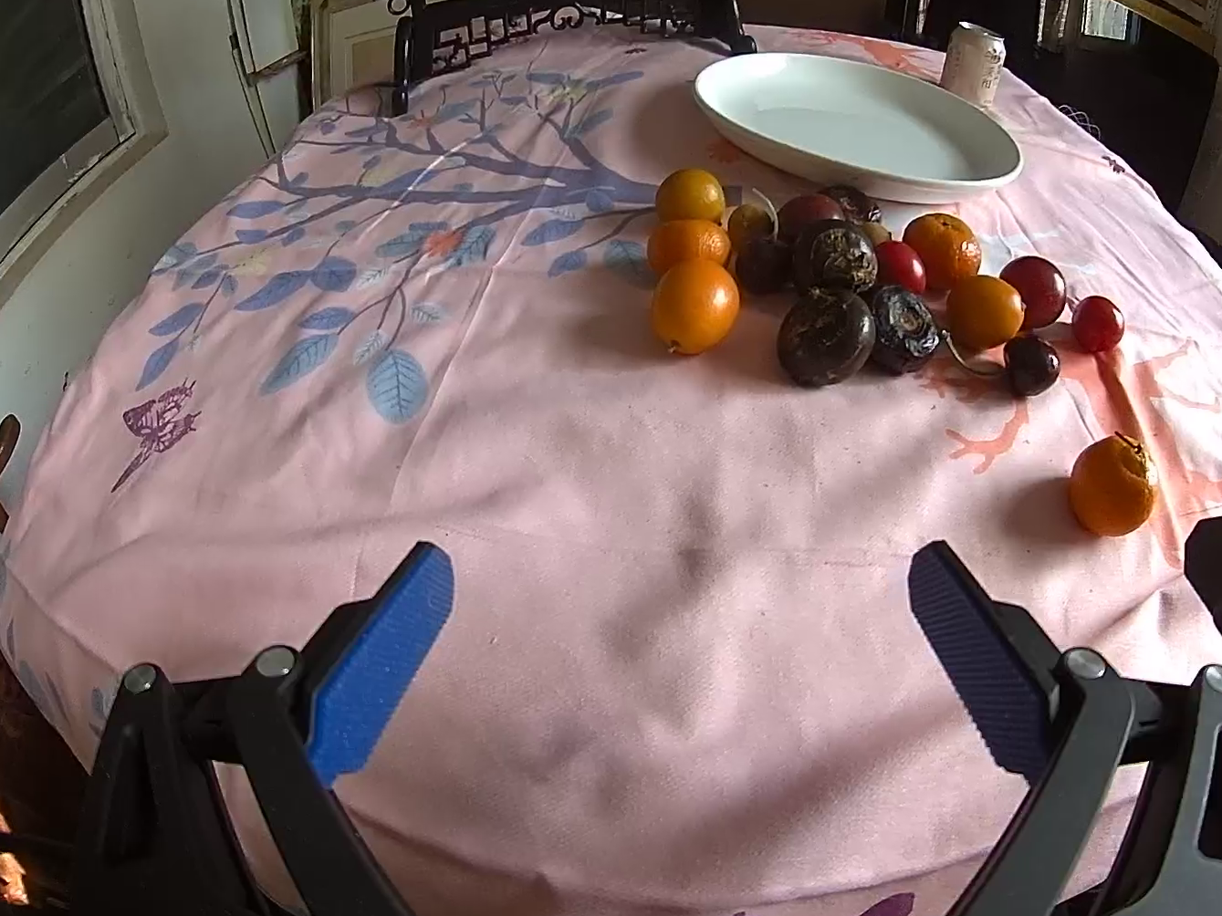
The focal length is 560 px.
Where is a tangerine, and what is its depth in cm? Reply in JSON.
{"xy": [681, 240], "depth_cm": 24.7}
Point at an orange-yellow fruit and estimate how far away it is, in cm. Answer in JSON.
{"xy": [696, 297], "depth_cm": 22.2}
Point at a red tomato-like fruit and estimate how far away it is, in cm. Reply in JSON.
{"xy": [1097, 317], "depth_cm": 23.7}
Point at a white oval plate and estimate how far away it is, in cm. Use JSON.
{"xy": [833, 120], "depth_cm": 41.3}
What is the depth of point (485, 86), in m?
0.472
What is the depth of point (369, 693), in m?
0.070
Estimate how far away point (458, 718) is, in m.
0.133
